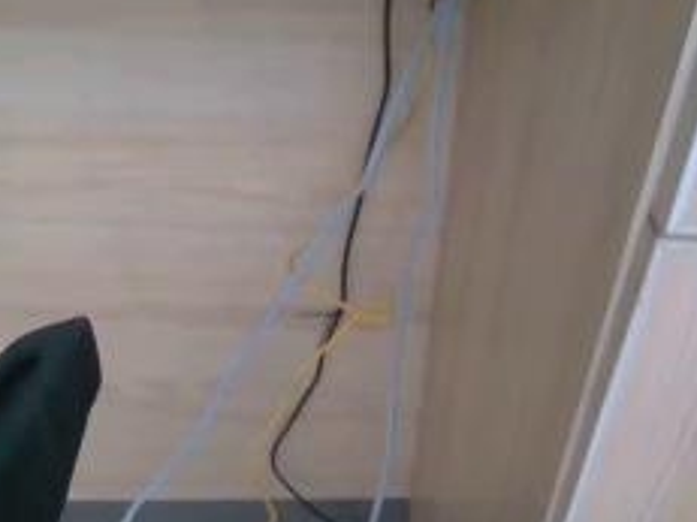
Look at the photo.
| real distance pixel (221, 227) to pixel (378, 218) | 0.15 m |
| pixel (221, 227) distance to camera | 0.98 m |
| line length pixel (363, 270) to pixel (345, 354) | 0.12 m |
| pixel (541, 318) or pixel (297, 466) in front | Pixel (541, 318) |
